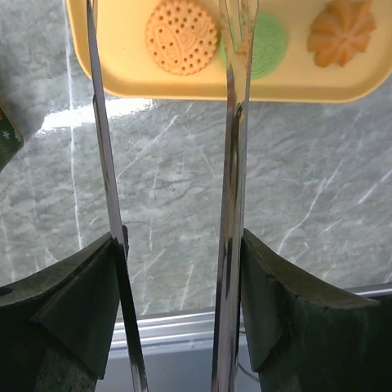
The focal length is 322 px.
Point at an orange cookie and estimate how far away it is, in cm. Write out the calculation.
Position in the image: (181, 36)
Edges: (145, 38), (219, 38)
Size in the image = 219 - 145 = 74 px
True size ≈ 4.9 cm
Distance from the camera = focal length · true size / size in the image = 322 · 4.9 / 74 = 21.3 cm
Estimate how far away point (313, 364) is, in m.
0.060
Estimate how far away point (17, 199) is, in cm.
31.1
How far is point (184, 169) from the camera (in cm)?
28.9
